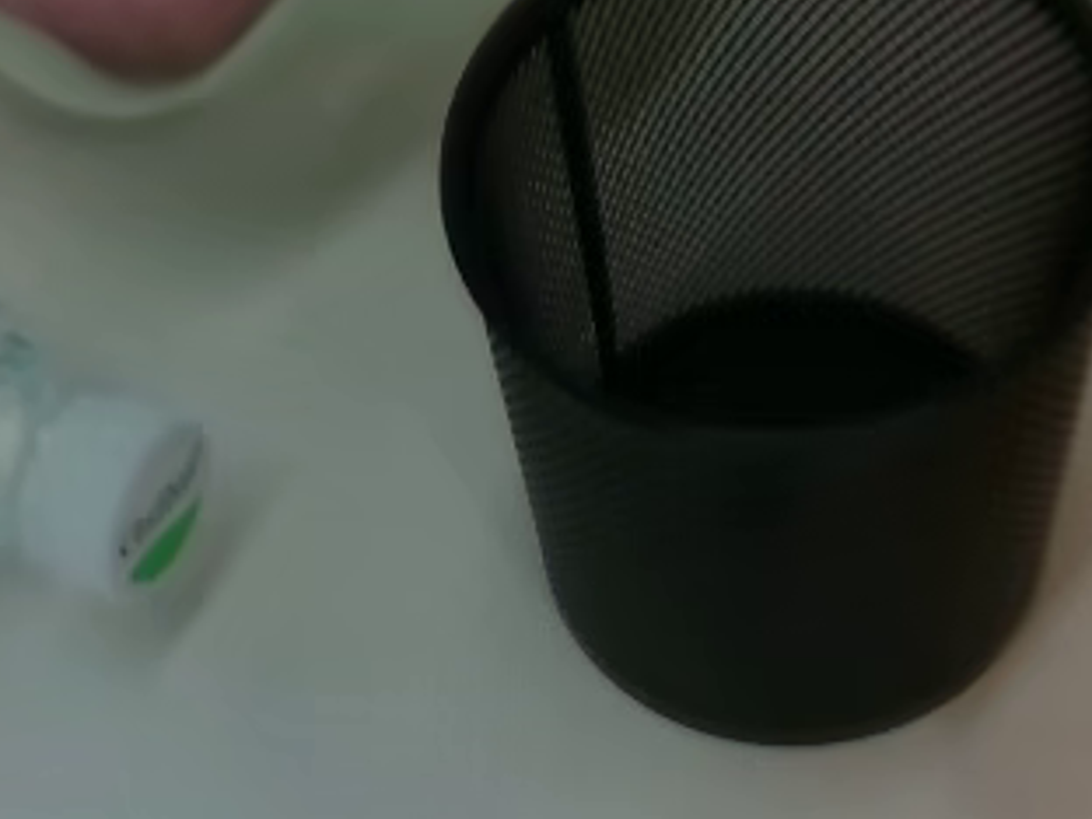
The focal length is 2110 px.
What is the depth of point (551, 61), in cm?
28.1
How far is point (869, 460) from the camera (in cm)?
24.7
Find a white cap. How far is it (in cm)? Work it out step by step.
Position in the image: (117, 481)
Edges: (83, 585), (144, 402)
Span in pixels = √((144 − 83)² + (585 − 402)²) = 193 px
Real span ≈ 3.0 cm
Distance = focal length × real span / span in pixels = 2110 × 3.0 / 193 = 32.8 cm
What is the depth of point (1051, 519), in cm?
30.9
